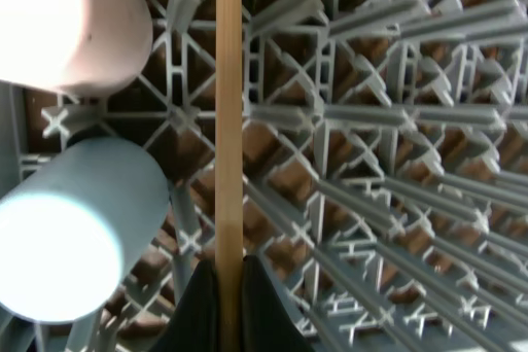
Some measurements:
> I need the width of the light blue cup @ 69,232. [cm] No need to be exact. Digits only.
6
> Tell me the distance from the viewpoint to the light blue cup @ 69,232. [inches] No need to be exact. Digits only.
5
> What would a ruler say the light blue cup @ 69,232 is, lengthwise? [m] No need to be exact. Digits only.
0.10
